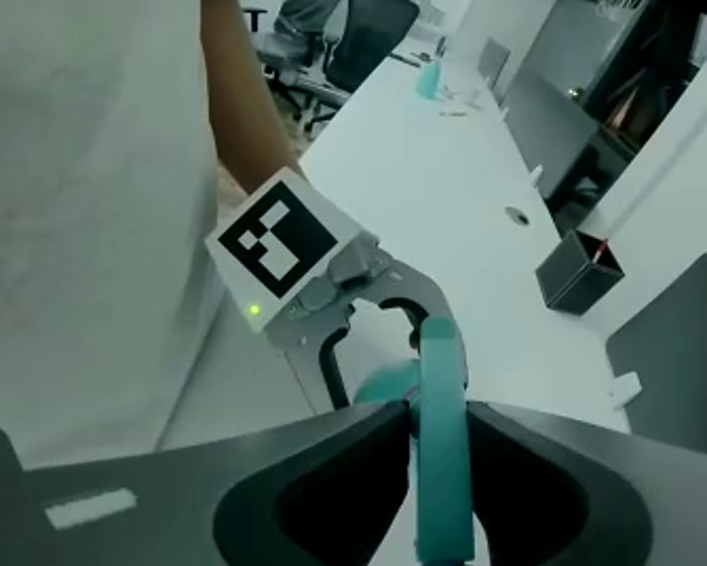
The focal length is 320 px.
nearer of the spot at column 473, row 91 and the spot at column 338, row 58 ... The spot at column 473, row 91
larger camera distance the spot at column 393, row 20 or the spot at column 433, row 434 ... The spot at column 393, row 20
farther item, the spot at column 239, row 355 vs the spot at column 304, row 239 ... The spot at column 239, row 355
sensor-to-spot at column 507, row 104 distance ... 106.1 centimeters
